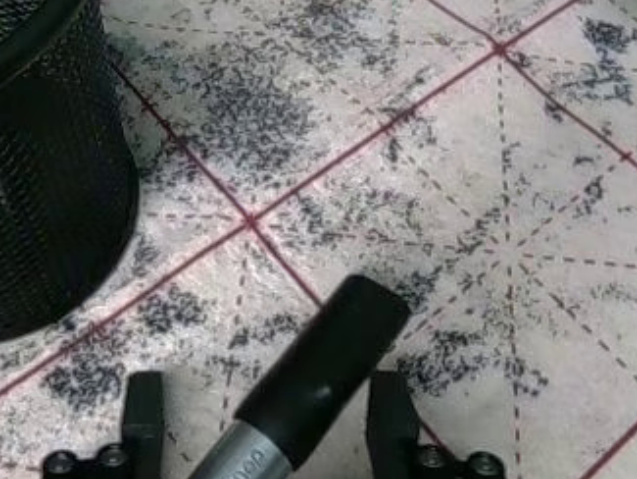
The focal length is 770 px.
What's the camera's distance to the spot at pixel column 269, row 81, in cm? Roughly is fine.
24
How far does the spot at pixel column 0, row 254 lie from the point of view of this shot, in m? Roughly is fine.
0.16
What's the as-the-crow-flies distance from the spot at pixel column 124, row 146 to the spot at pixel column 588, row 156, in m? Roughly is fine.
0.13
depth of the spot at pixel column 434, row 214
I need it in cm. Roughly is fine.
22
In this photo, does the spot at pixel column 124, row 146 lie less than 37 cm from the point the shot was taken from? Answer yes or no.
yes
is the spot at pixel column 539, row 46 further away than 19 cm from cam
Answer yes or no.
yes
